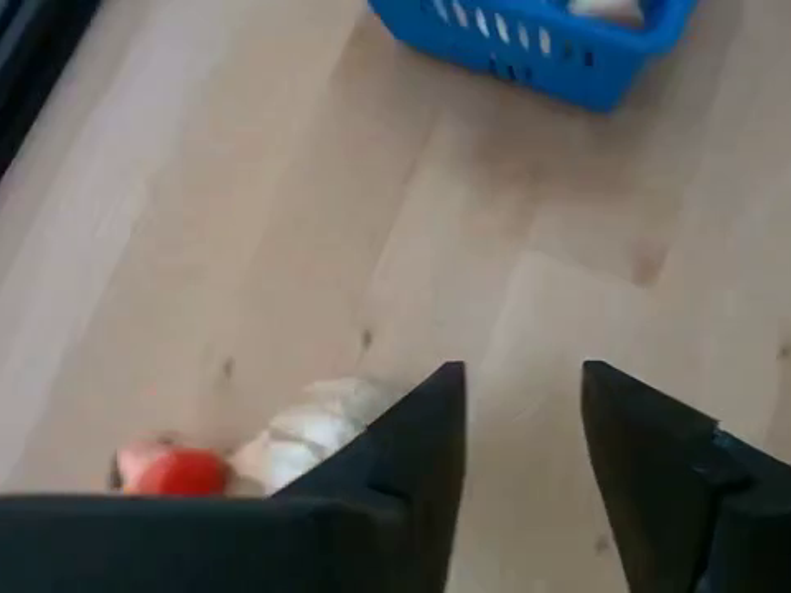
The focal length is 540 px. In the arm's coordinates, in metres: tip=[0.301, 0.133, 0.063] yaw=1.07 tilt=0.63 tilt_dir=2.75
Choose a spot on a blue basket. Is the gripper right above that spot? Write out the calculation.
Blue basket: at (566, 55)
Spot straight below the gripper: (525, 417)
Gap right in the picture ≈ 0.015 m
Gap up in the picture ≈ 0.105 m
Picture right, in the arm's axes = (cos(yaw), sin(yaw)) = (cos(1.07), sin(1.07)) = (0.480, 0.877)
Picture up, in the arm's axes = (-sin(yaw), cos(yaw)) = (-0.877, 0.480)
Move = gap right × picture right + gap up × picture up = 0.015 × (0.480, 0.877) + 0.105 × (-0.877, 0.480) = (-0.085, 0.064) m
New position = tip + move = (0.301, 0.133) + (-0.085, 0.064) = (0.216, 0.197) m
Length of the move = √((-0.085)² + 0.064²) = 0.106 m
Lined up (within 0.02 m)? 0.106 ≥ 0.02, so no
